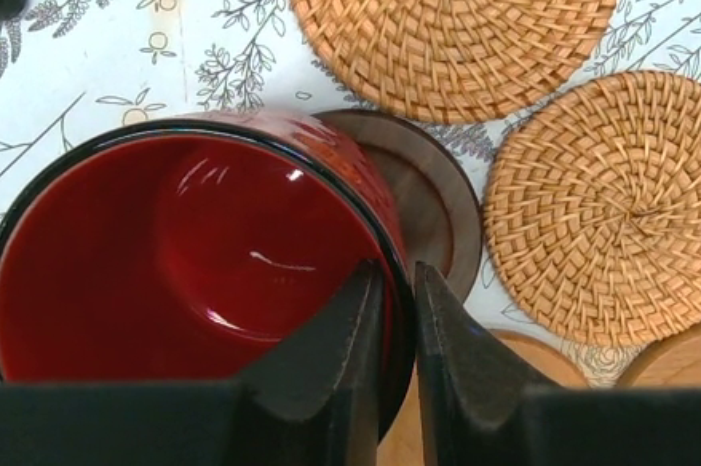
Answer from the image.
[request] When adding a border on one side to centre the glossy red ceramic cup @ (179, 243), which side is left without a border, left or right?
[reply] right
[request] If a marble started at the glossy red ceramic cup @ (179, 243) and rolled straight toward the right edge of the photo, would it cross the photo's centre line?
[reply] yes
